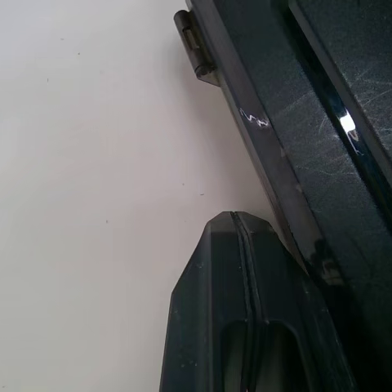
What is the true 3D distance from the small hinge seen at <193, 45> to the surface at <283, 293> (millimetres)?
81 mm
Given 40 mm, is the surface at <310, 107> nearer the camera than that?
no
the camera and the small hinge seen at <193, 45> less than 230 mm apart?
yes
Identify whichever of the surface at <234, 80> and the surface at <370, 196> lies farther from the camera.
the surface at <234, 80>
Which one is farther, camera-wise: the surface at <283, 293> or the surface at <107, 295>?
the surface at <107, 295>
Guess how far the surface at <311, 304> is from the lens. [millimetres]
62 mm
